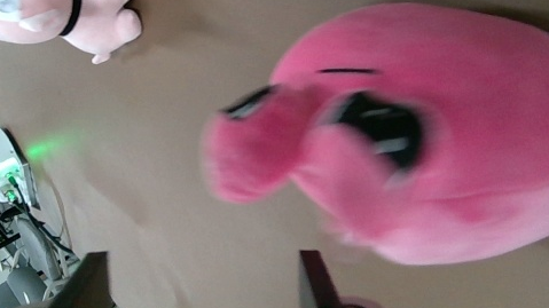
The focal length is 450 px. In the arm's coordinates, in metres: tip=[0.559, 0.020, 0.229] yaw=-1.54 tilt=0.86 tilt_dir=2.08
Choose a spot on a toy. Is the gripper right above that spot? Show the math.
Toy: at (21, 0)
Spot straight below the gripper: (448, 84)
Error right in the picture ≈ -0.360 m
Error up in the picture ≈ 0.024 m
Picture right, in the arm's axes = (cos(yaw), sin(yaw)) = (cos(-1.54), sin(-1.54)) = (0.031, -1.000)
Picture up, in the arm's axes = (-sin(yaw), cos(yaw)) = (1.000, 0.031)
Move = error right * picture right + error up * picture up = -0.360 * (0.031, -1.000) + 0.024 * (1.000, 0.031) = (0.013, 0.361) m
Goal = tip + move = (0.559, 0.020) + (0.013, 0.361) = (0.572, 0.381) m
Distance to move = sqrt(0.013^2 + 0.361^2) = 0.361 m
Lined up (within 0.02 m)? 0.361 >= 0.02, so no
